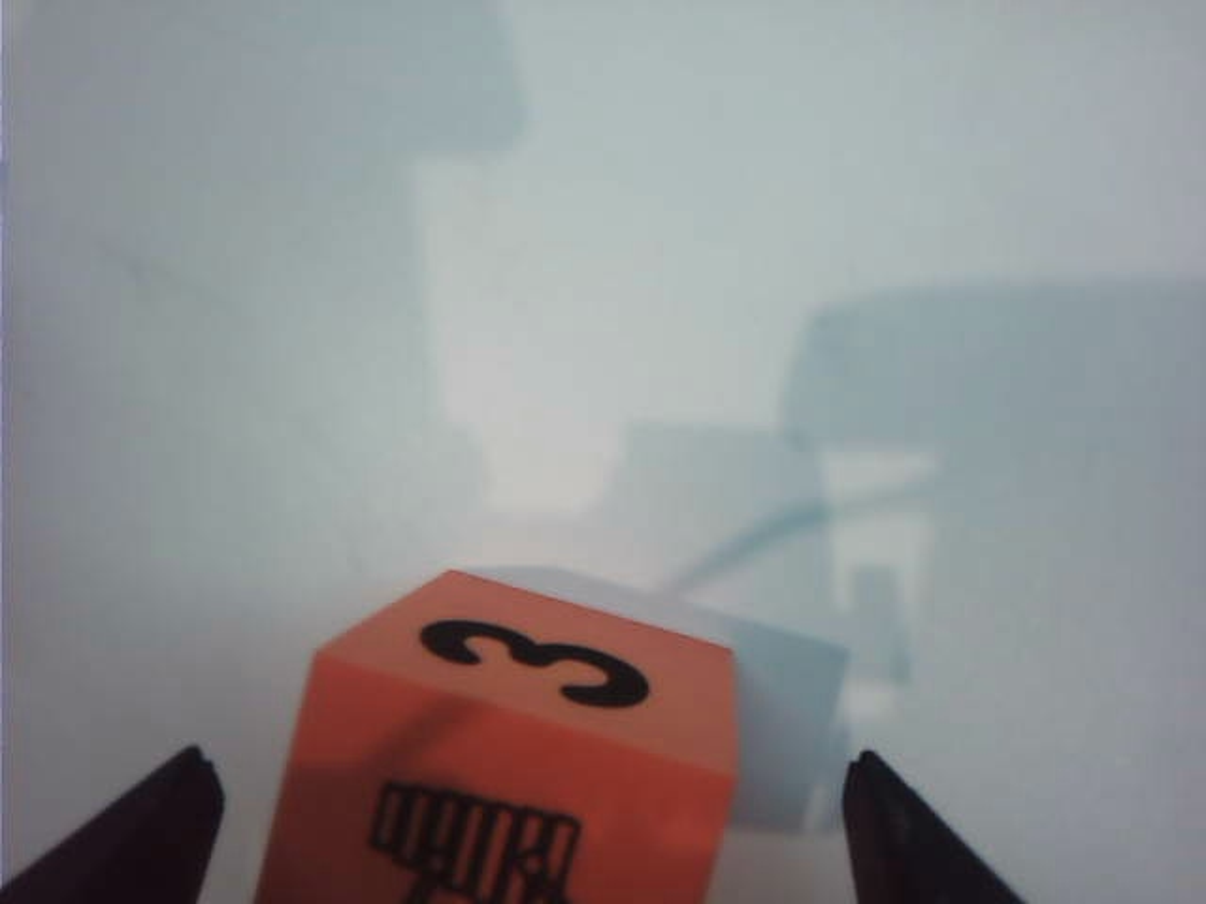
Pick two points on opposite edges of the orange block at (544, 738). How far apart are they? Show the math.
Actual size ≈ 5.1 cm
Endpoints: (294, 738), (735, 738)
Apparent size = 735 − 294 = 441 px
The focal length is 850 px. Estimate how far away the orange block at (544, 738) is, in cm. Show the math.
Distance from the camera = focal length × actual size ÷ apparent size = 850 × 5.1 ÷ 441 = 9.8 cm
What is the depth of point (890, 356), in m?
0.14
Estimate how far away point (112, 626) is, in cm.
15.5
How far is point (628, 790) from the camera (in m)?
0.09
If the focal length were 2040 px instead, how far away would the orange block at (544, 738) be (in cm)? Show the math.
Distance from the camera = focal length × actual size ÷ apparent size = 2040 × 5.1 ÷ 441 = 23.6 cm
